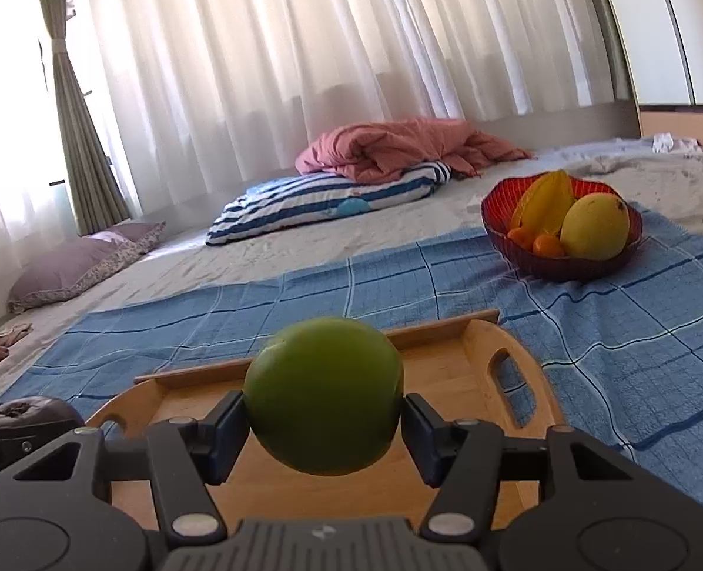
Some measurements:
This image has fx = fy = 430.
### Estimate the distance from the camera to the green apple seen at (x=323, y=396).
about 0.12 metres

### Estimate the distance from the camera to pixel (x=313, y=92).
about 1.58 metres

### Estimate the distance from the camera to the red bowl seen at (x=566, y=266).
about 0.44 metres

